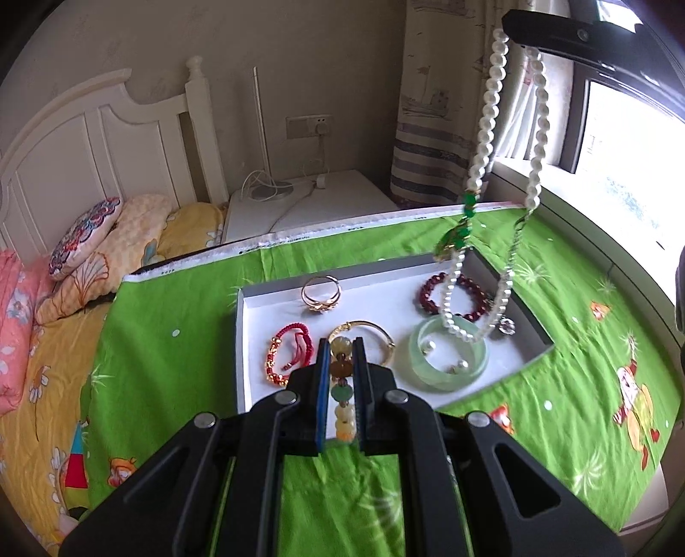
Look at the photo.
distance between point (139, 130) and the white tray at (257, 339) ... 36.9 inches
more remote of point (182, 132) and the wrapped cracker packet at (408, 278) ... not in this picture
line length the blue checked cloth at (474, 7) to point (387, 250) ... not found
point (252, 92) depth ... 28.0 inches
